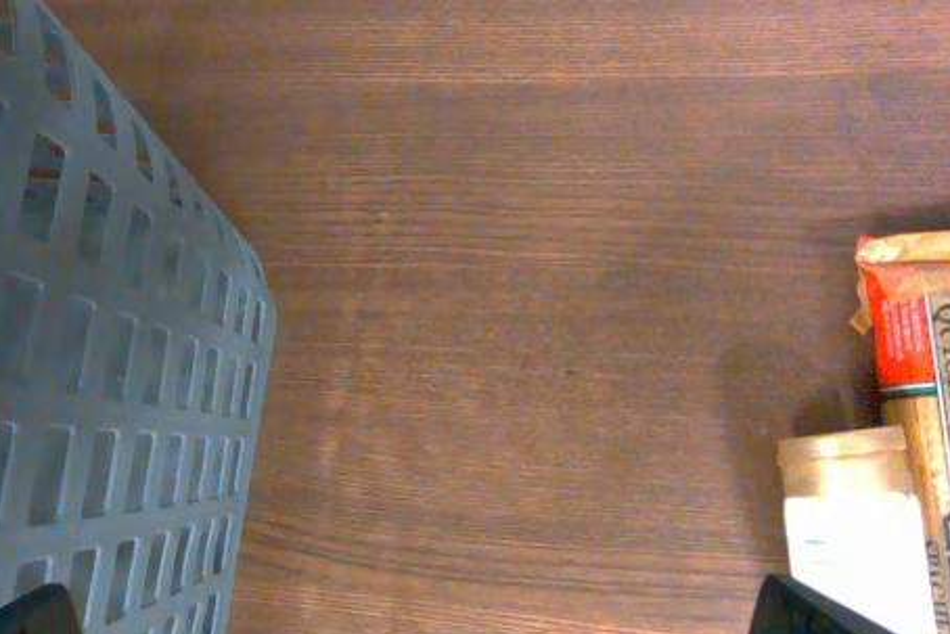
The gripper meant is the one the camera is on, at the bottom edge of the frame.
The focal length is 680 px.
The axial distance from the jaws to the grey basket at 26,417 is 8.2 centimetres.
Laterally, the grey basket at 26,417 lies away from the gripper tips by 10.2 centimetres to the left.
